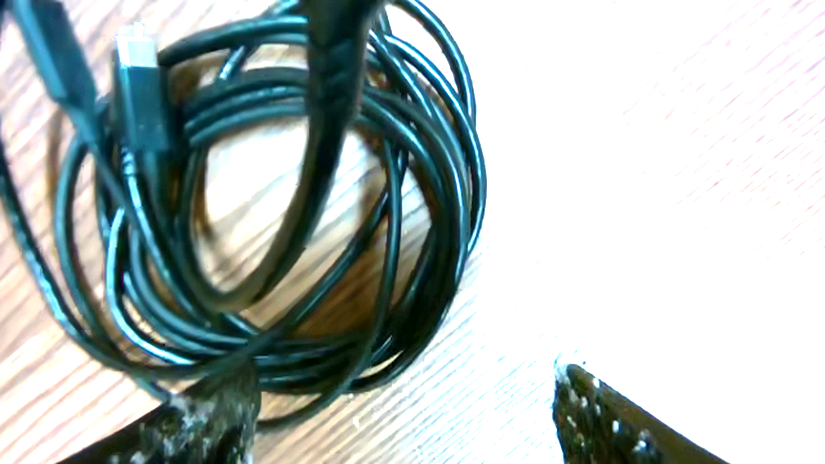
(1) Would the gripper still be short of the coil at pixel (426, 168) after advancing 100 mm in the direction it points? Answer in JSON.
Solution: {"value": false}
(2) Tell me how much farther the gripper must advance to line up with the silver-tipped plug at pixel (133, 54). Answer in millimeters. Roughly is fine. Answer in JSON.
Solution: {"value_mm": 46}
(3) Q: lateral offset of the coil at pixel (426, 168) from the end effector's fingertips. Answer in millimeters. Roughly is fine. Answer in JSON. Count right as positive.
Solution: {"right_mm": 5}
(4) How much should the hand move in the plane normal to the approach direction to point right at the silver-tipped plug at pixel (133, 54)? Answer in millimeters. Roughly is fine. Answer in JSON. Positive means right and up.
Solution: {"right_mm": -72, "up_mm": 66}
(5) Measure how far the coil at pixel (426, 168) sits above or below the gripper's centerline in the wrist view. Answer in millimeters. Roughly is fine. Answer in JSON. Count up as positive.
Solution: {"up_mm": 33}
